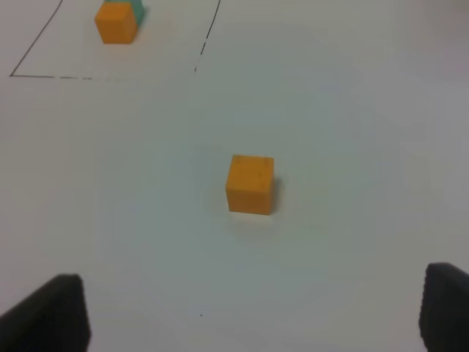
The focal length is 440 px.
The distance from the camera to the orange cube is 38.9cm.
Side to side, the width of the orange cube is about 4.2cm.
